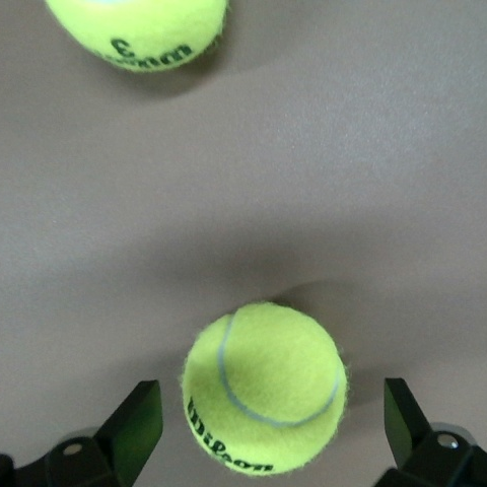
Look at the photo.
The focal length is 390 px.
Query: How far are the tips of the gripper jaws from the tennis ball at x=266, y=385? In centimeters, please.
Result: 2.5
